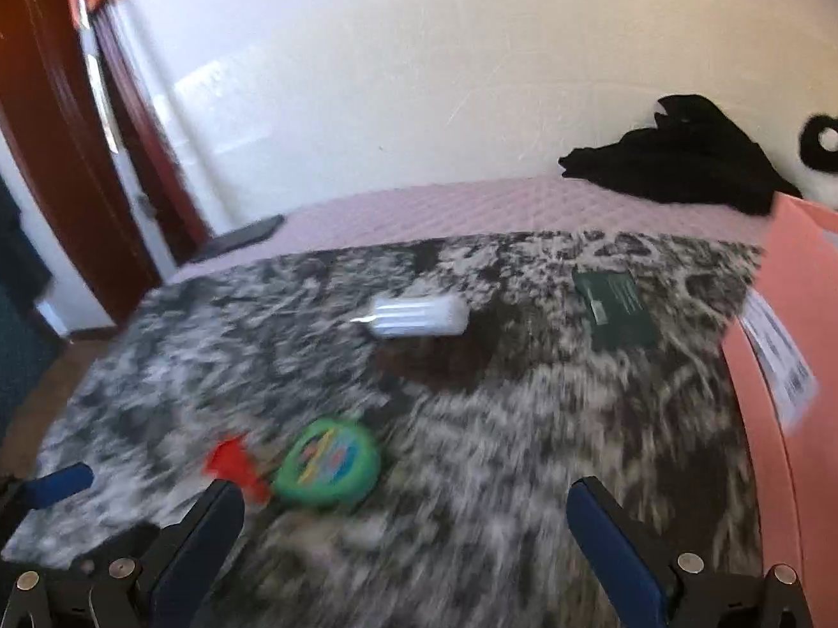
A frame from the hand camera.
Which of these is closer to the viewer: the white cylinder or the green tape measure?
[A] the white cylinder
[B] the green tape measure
B
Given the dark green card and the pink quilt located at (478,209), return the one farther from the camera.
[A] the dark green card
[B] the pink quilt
B
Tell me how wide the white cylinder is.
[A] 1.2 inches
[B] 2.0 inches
A
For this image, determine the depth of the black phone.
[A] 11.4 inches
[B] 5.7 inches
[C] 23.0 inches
C
